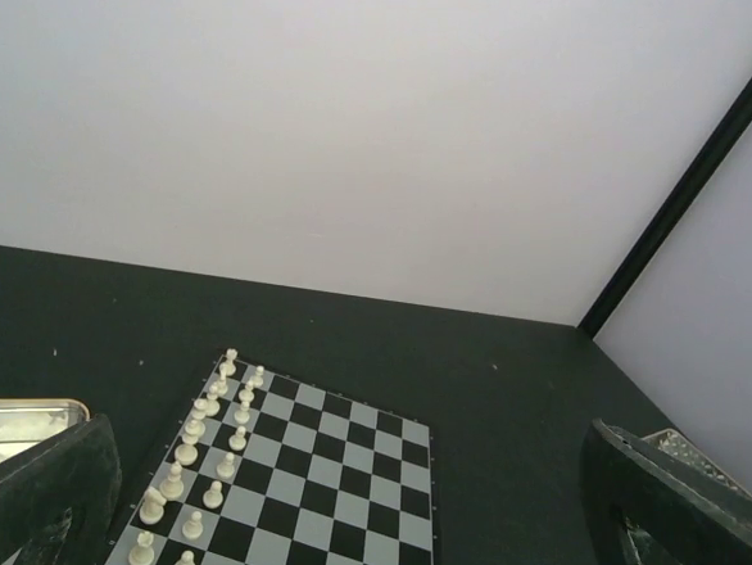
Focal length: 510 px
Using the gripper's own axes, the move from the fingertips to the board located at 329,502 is 21 mm left, 315 mm down and 256 mm forward.
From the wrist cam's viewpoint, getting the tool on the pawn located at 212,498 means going down.
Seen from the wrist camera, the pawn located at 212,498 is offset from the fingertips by 118 mm left.
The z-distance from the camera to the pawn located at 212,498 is 420 mm.
